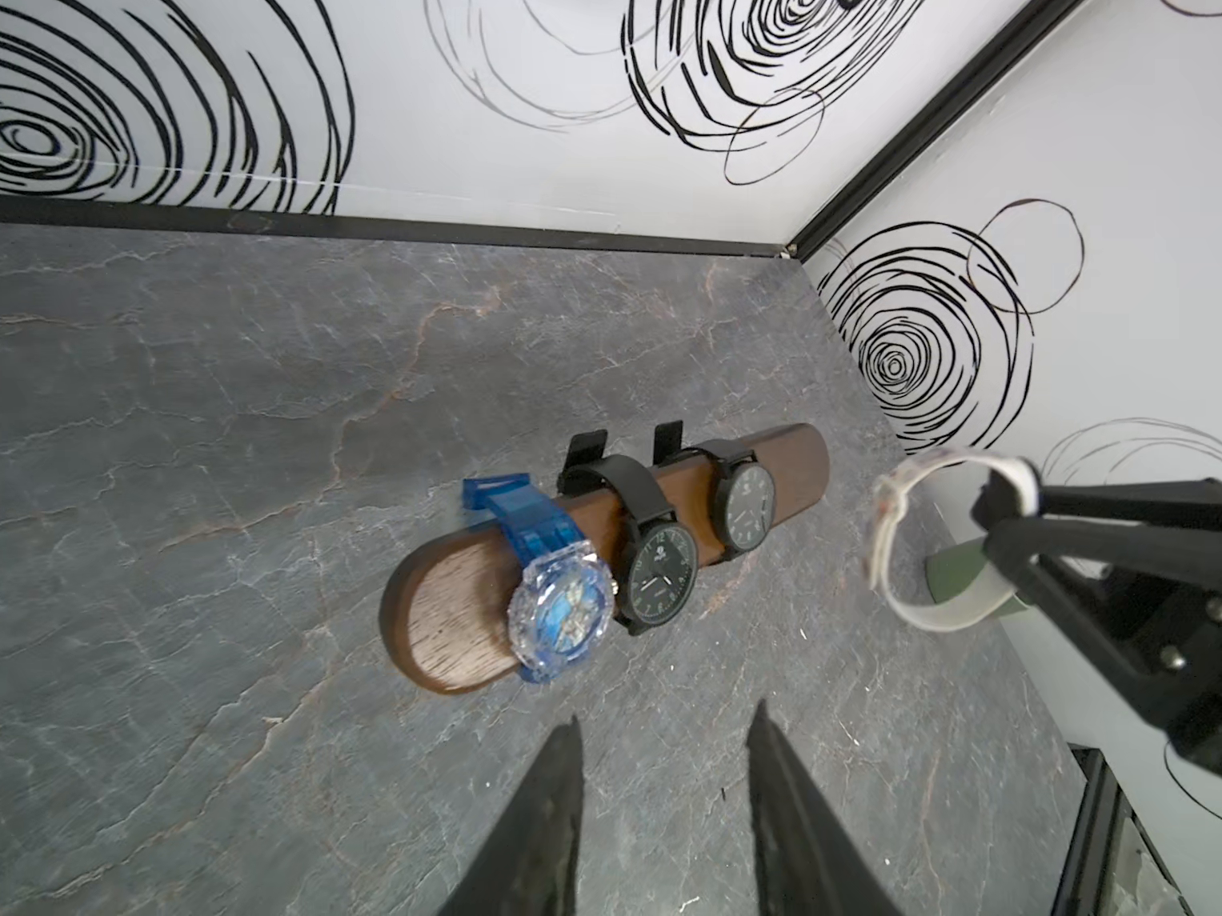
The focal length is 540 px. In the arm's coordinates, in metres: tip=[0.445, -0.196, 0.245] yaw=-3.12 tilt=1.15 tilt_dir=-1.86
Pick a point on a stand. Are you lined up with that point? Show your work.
Stand: pixel (793, 474)
Where the gripper would land if lowered straight down: (385, 790)
Error right in the image ~ 0.140 m
Error up in the image ~ 0.135 m
Image right, in the arm's axes = (cos(yaw), sin(yaw)) = (cos(-3.12), sin(-3.12)) = (-1.000, -0.022)
Image up, in the arm's axes = (-sin(yaw), cos(yaw)) = (0.022, -1.000)
Move = error right * image right + error up * image up = 0.140 * (-1.000, -0.022) + 0.135 * (0.022, -1.000) = (-0.137, -0.138) m
Goal = tip + move = (0.445, -0.196) + (-0.137, -0.138) = (0.308, -0.334) m
Length of the move = sqrt((-0.137)**2 + (-0.138)**2) = 0.194 m
Lined up (within 0.02 m)? 0.194 >= 0.02, so no
